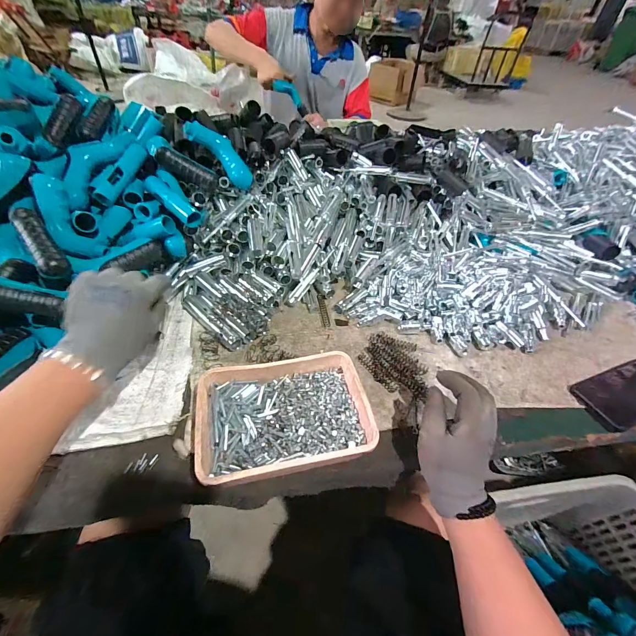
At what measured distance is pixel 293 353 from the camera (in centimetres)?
48.7

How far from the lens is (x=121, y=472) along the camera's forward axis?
14.18 inches

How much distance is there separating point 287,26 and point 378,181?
1.01 m

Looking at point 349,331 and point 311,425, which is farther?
point 349,331

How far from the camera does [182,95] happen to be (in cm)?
136.5

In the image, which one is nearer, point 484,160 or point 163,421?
point 163,421

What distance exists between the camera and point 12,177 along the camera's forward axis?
453mm

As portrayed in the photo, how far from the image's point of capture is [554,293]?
0.60 metres

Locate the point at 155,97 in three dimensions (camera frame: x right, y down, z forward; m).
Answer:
(-0.668, -0.906, 1.313)

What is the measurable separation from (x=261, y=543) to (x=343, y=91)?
1740 mm

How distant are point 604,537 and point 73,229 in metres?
1.21

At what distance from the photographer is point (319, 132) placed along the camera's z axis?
28.43 inches

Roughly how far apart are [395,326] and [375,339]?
5.8cm

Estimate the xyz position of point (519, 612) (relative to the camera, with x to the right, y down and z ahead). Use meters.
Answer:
(0.187, 0.273, 0.296)

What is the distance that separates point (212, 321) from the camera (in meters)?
0.50

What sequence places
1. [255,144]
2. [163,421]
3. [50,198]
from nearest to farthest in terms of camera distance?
[163,421] → [50,198] → [255,144]

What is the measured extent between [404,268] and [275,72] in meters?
1.10

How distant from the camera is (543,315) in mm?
567

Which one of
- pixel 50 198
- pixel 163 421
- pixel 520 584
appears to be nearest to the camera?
pixel 520 584

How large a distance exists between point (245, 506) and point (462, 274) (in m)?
0.49

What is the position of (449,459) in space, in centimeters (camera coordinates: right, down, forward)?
(13.9, 15.0, 33.8)

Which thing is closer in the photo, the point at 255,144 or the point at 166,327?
the point at 166,327

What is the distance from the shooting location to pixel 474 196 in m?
0.67
